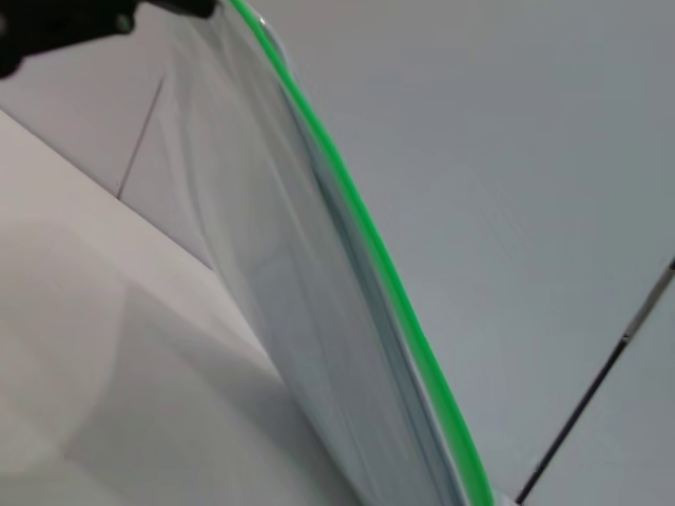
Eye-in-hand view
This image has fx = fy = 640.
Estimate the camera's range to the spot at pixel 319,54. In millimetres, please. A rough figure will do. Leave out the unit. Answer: 438
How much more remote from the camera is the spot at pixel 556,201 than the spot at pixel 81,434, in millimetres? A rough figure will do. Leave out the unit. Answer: 49
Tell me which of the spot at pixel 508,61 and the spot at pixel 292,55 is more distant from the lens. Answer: spot at pixel 292,55
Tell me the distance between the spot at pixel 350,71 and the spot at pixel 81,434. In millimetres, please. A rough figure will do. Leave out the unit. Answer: 273
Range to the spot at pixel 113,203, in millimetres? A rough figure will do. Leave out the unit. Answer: 592
